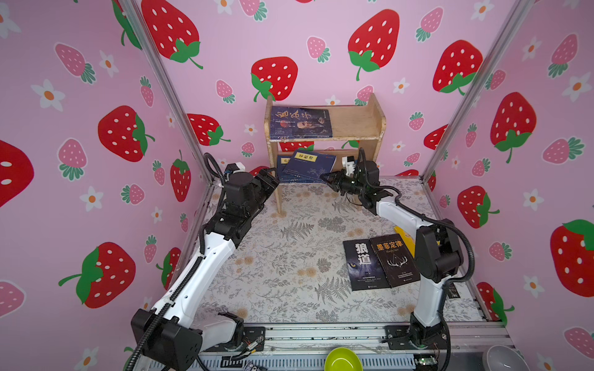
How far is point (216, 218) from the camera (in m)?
0.530
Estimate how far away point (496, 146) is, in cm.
80.9
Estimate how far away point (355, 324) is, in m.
0.794
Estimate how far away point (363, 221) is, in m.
1.066
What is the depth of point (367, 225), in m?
1.050
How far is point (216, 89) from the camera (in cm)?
91.5
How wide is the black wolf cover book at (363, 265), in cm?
13.4
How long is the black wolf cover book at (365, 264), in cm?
20.6
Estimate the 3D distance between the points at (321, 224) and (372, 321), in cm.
43.9
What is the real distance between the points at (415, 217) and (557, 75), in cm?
55.1
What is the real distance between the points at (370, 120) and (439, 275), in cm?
56.5
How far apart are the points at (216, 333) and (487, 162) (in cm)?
105.8
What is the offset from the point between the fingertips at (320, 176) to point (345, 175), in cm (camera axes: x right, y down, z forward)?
8.6, 0.1, -5.5
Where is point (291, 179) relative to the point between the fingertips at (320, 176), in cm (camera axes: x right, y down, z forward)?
-11.4, 1.0, 2.5
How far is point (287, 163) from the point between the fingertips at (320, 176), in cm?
15.7
